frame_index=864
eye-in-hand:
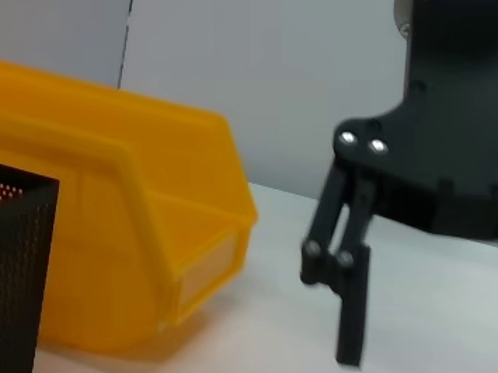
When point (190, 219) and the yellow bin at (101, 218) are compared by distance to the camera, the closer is the yellow bin at (101, 218).
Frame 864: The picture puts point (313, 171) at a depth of 92.5 centimetres.
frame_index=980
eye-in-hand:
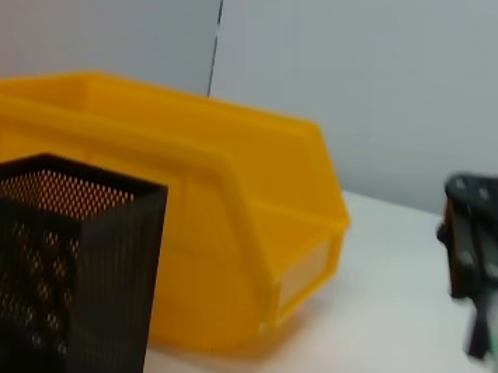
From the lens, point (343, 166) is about 94.6 centimetres away.
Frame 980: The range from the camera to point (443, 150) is 91.0 centimetres.
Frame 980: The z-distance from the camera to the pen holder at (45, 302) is 35.5 centimetres.
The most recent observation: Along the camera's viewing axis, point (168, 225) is 47.0 centimetres out.
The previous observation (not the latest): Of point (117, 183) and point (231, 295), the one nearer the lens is point (117, 183).
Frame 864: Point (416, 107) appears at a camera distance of 30.5 centimetres.
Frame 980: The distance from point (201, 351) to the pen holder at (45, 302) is 15.8 centimetres.
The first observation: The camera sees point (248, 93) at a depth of 92.0 centimetres.
